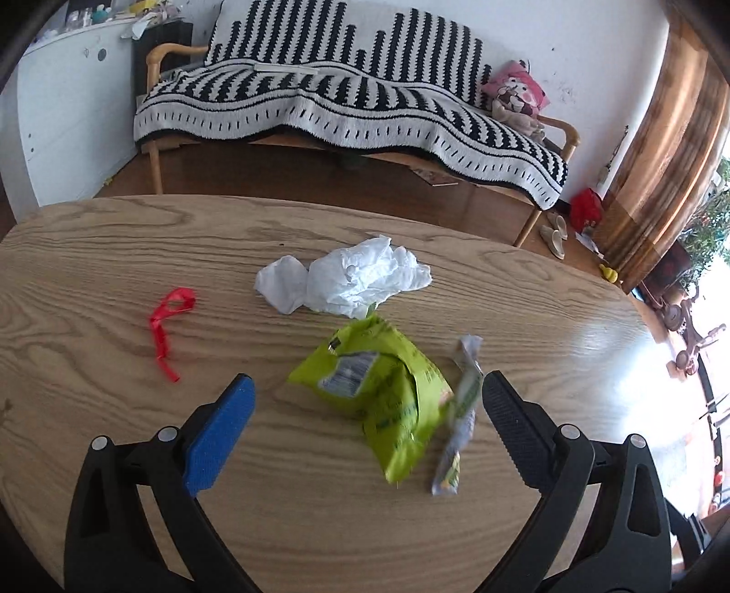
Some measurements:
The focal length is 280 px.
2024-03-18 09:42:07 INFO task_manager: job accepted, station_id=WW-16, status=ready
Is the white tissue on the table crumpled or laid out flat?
The white tissue is crumpled.
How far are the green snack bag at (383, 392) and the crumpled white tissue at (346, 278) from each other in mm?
I'd say 86 mm.
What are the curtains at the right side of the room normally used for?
They are normally used to cover a window and block light.
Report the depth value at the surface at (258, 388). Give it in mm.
That's 158 mm.
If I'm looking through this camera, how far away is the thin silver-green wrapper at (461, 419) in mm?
Maybe 158 mm.
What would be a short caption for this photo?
Gripper facing litter on a wooden table
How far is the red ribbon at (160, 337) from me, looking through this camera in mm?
153 mm, roughly.
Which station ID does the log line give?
The log line gives the station ID WW-16.
